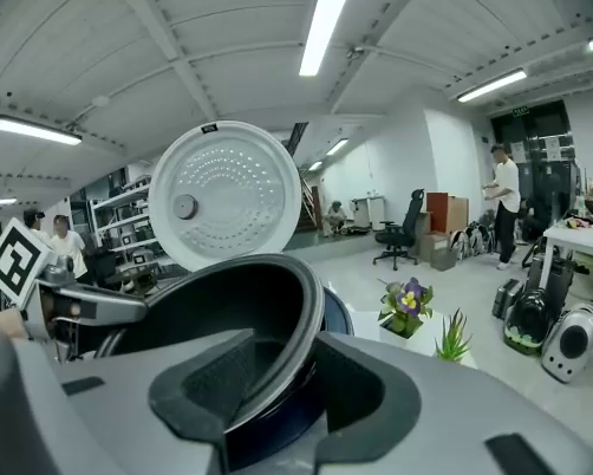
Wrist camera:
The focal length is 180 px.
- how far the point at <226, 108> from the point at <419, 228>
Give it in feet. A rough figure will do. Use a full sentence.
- Measured point to point, the point at <226, 108> and the point at <419, 228> are 12ft apart.
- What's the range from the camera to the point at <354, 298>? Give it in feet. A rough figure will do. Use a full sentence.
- The z-distance from the camera to the point at <354, 298> is 6ft.
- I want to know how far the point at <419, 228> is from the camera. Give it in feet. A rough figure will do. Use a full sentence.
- The point at <419, 228> sits 8ft from the camera.
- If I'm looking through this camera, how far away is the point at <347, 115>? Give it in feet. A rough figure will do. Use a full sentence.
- The point at <347, 115> is at a depth of 10ft.
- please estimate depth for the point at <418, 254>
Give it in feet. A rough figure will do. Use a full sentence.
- The point at <418, 254> appears at a camera distance of 8ft.
